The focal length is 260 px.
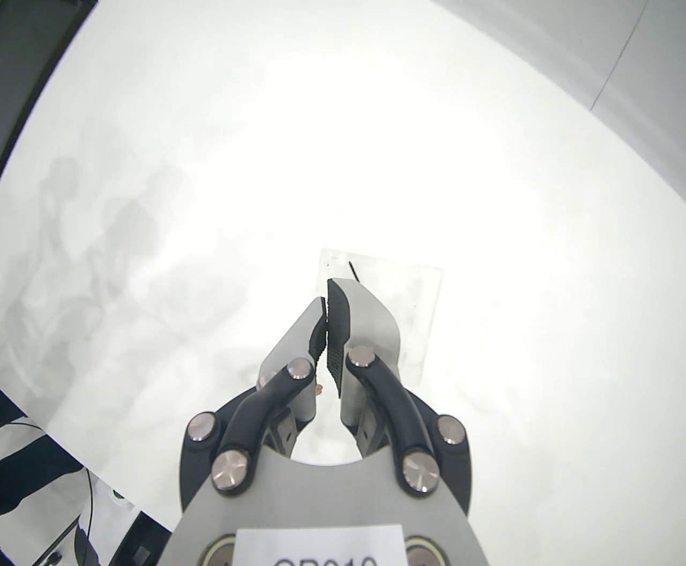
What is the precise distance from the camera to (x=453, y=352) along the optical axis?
0.236 metres

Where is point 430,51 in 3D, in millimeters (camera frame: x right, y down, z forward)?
(81, -206, 224)

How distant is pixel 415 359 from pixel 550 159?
21.9 centimetres

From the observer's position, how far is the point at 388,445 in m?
0.066

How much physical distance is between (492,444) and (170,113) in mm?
434

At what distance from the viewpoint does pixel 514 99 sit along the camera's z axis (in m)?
0.223

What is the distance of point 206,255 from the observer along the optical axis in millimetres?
243

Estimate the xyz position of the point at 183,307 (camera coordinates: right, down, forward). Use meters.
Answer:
(-0.151, 0.030, 0.246)

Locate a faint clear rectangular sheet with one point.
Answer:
(423, 300)

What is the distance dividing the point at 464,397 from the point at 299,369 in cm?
21.7

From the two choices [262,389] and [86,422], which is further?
[86,422]

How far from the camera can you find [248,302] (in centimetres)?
24.4

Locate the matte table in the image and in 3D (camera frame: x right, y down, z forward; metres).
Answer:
[375, 134], at (0.032, -0.129, 0.231)

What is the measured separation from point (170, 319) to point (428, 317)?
0.244m

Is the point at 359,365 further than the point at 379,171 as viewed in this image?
No

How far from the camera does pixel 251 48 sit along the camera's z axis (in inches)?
9.03

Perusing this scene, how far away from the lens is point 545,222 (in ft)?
0.743

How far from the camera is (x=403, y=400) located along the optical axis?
7.2cm

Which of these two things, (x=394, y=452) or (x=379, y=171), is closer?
(x=394, y=452)
